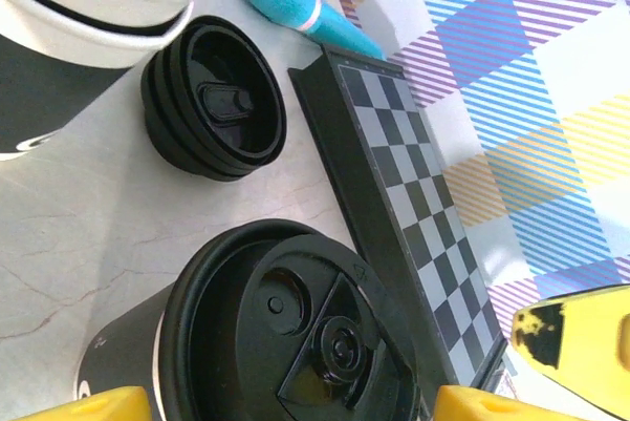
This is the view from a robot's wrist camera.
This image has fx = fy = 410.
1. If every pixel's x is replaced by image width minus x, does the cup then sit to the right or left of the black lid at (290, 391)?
Right
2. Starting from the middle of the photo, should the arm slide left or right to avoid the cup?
Right
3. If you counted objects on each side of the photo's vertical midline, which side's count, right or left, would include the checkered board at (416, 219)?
Right
